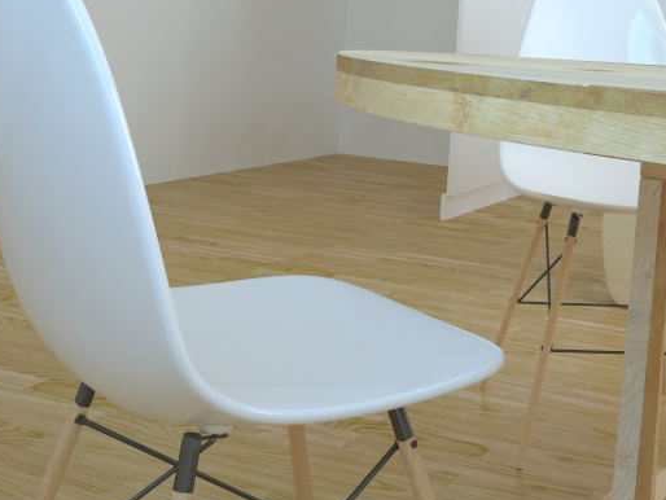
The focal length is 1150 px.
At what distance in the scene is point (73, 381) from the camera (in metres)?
2.47

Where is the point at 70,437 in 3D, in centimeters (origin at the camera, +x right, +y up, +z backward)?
(-25, -17, -117)

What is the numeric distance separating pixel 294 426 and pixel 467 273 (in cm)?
235

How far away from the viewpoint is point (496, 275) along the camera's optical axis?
11.8ft

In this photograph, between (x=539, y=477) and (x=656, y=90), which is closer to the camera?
(x=656, y=90)

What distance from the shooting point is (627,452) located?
5.18 feet

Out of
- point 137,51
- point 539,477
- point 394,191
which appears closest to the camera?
point 539,477

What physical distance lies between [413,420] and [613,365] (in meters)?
0.64

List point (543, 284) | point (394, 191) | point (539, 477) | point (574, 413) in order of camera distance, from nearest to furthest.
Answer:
1. point (539, 477)
2. point (574, 413)
3. point (543, 284)
4. point (394, 191)

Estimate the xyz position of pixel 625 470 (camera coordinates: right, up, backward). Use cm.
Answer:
(40, -30, -158)

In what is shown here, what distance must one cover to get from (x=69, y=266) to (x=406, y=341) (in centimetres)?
38

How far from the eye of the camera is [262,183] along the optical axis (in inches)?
207

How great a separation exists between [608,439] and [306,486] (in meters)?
1.05

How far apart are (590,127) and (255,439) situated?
125cm

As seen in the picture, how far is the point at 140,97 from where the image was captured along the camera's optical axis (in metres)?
4.90

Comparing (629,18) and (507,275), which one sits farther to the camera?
(507,275)

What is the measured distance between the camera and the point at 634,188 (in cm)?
233

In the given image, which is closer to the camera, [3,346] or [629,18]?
[629,18]

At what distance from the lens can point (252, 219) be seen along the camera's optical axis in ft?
14.3

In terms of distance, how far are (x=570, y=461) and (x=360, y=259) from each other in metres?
1.69

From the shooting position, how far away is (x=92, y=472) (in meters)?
2.02

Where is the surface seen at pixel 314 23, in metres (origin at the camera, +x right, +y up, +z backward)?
(-0.11, 1.20, -6.05)

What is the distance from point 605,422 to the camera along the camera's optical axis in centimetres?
232
